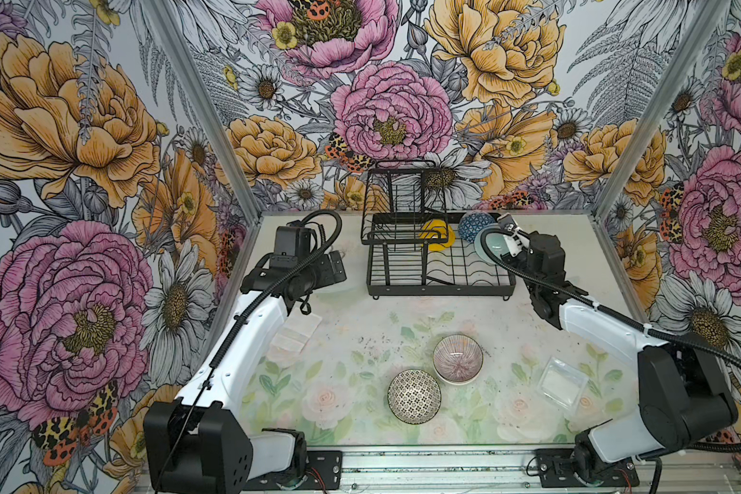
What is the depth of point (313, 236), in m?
0.67
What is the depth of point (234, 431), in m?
0.42
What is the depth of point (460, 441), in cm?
79.8
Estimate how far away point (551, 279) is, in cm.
69.6
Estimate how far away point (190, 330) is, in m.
0.92
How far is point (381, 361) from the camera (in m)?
0.91
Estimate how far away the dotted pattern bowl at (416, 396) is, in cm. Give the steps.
Edge pixels: (396, 416), (435, 377)
Physical size: about 12.2 cm
Apparent size = sqrt((435 - 396)^2 + (416 - 377)^2) = 55 px
Focal length: about 360 px
Distance = focal length * physical size / apparent size = 360 * 12.2 / 55 = 79.9 cm
